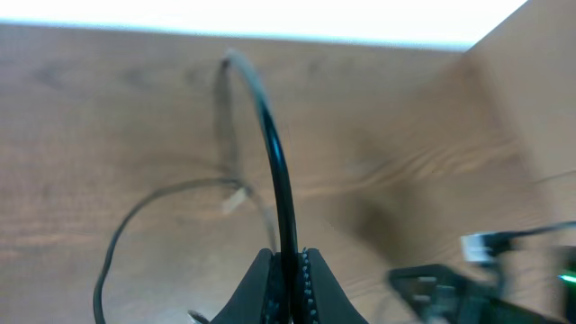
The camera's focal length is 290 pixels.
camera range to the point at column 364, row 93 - 54.8 centimeters.
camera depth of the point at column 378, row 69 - 57.7 centimeters.
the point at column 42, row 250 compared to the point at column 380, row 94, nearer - The point at column 42, row 250.
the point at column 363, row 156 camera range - 50.7 centimeters.
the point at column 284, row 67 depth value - 51.0 centimeters.
